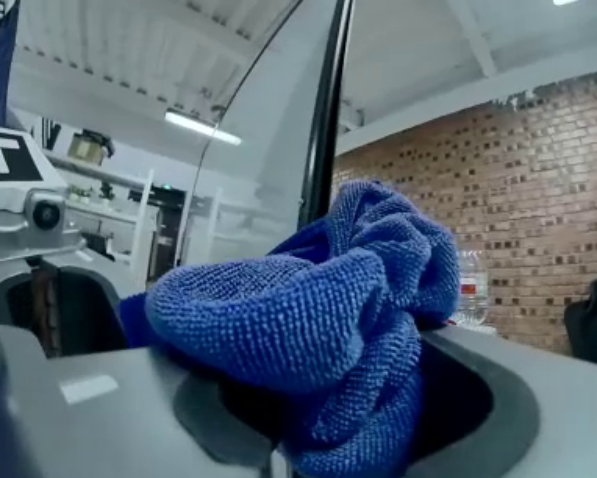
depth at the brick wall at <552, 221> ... 82.0 cm
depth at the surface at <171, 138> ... 300.2 cm
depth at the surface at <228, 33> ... 140.7 cm
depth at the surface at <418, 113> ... 160.4 cm
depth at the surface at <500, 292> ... 103.8 cm
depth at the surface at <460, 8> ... 73.2 cm
